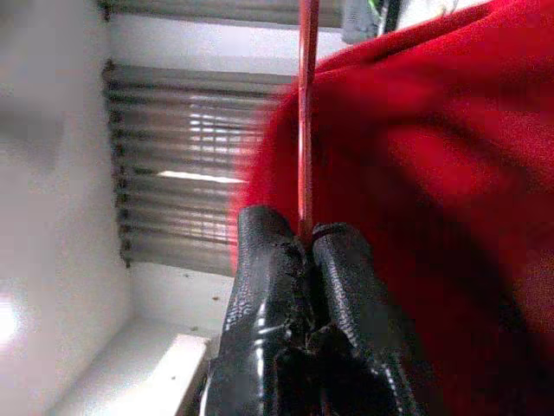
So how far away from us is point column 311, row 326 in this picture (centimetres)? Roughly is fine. 6
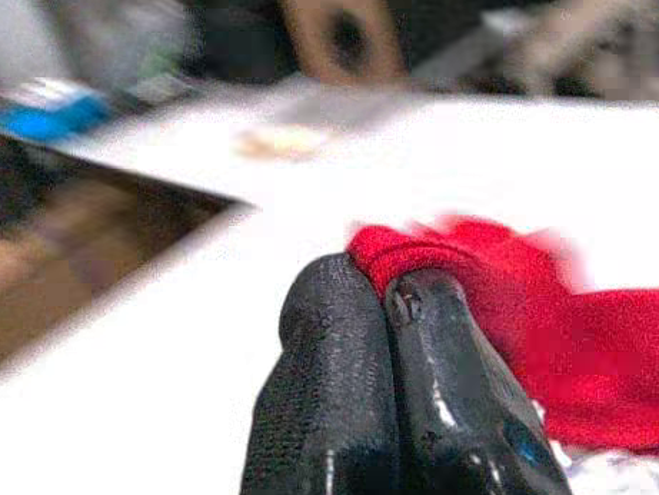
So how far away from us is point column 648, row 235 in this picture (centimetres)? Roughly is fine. 48
